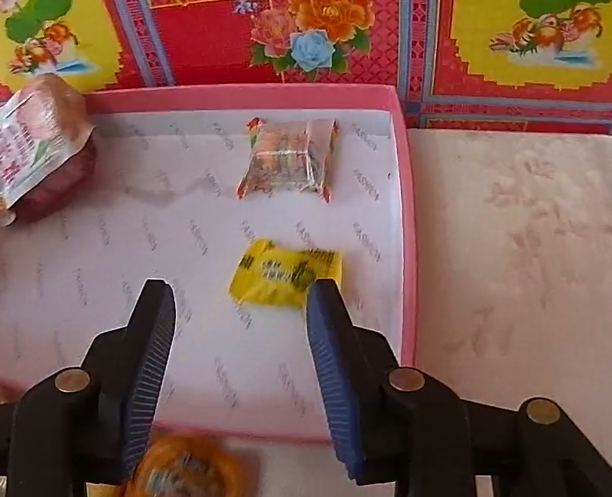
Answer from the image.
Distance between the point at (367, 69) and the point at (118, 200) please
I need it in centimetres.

That's roughly 15.4 cm.

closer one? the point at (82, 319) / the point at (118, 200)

Going with the point at (82, 319).

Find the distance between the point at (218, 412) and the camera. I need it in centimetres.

Approximately 17.2 cm.

